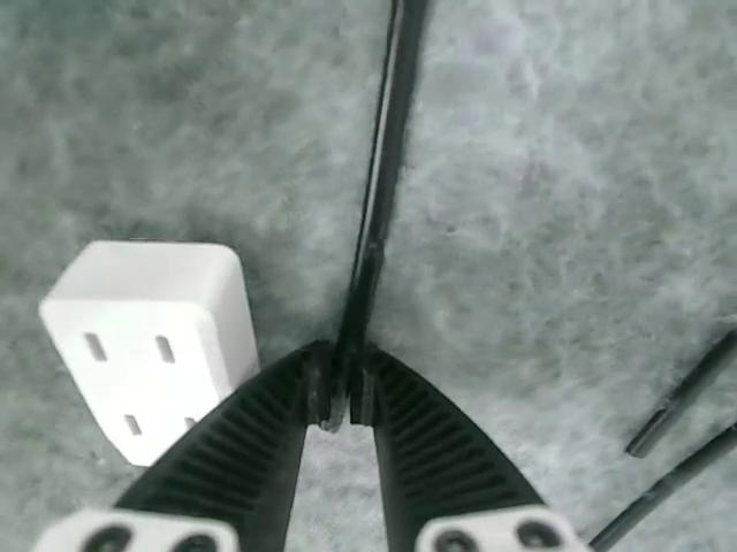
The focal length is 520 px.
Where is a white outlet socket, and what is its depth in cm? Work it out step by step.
Location: (151, 344)
Edges: (79, 389), (235, 254)
Apparent size = √((235 − 79)² + (389 − 254)²) = 206 px
True size ≈ 4.4 cm
Distance from the camera = focal length × true size / apparent size = 520 × 4.4 / 206 = 11.1 cm
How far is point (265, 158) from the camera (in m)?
0.104
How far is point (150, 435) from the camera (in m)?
0.118
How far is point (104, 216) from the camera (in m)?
0.111
